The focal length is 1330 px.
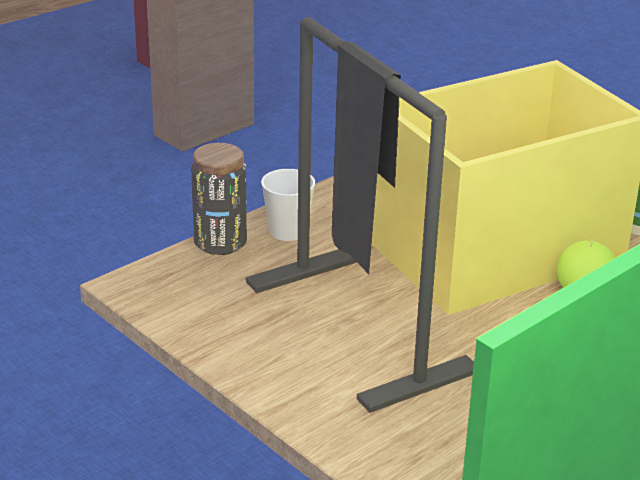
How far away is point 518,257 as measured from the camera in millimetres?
1748

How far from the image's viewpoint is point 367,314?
5.682 ft

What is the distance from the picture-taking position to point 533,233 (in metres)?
1.739

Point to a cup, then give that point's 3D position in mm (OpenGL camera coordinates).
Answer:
[283,202], at (-50, 52, -1836)

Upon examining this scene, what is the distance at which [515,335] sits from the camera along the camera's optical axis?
118.9 centimetres

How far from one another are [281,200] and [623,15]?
3336mm

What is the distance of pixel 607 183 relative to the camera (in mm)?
1764

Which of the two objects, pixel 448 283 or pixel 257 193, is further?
pixel 257 193

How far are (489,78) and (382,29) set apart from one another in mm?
2925

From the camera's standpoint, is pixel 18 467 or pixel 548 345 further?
pixel 18 467

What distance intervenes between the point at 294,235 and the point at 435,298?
9.46 inches

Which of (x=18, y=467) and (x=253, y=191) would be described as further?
(x=253, y=191)

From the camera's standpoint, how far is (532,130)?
1.919 m

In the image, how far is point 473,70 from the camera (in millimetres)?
4435

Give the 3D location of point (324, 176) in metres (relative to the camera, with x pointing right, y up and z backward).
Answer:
(0.013, 0.182, -3.805)

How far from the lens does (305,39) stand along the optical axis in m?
1.619

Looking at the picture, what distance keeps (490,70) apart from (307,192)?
9.220 feet

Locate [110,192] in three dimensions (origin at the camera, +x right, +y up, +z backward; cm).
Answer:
(-58.4, 13.3, -370.4)
